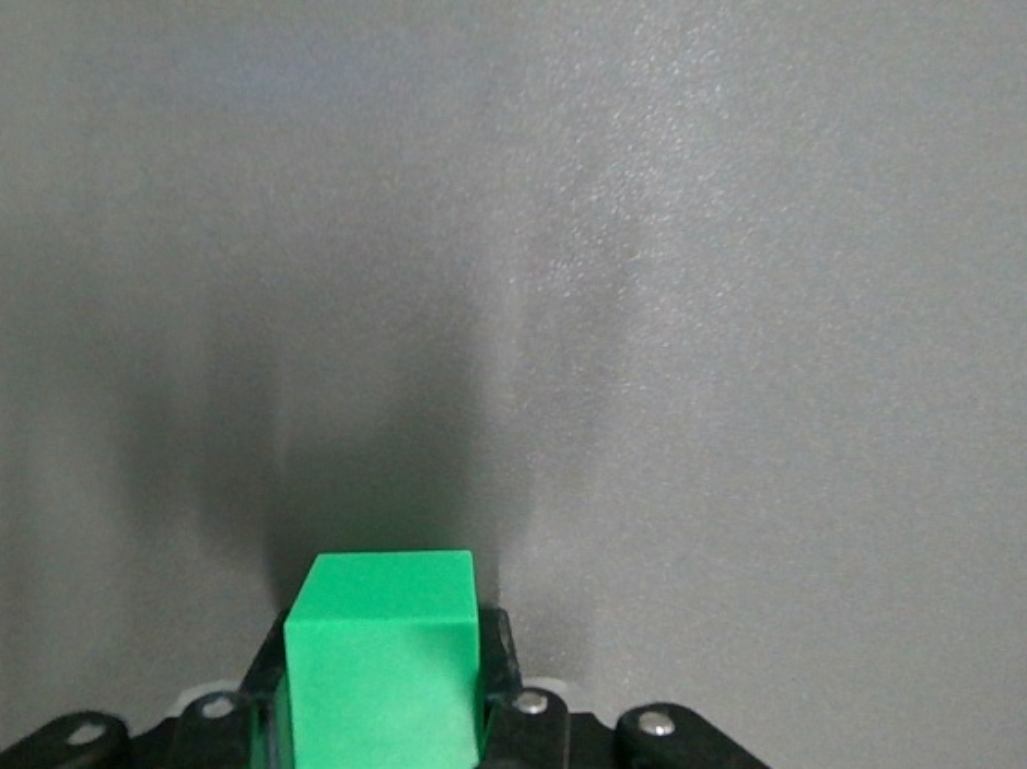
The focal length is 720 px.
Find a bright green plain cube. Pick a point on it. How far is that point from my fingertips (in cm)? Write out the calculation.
Where the fingertips would meet: at (394, 681), depth ≈ 16.4 cm
Bright green plain cube: at (382, 625), depth ≈ 12.5 cm
Ahead = object depth − fingertip depth = 12.5 − 16.4 = -3.9 cm
Right of the fingertips ≈ 0.0 cm
Down from the fingertips ≈ -2.5 cm
Distance = √(ahead² + right² + down²) = √((-3.9)² + 0.0² + (-2.5)²) = 4.6 cm
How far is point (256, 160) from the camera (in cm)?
14.8
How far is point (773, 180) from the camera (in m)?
0.15
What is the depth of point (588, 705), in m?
0.16
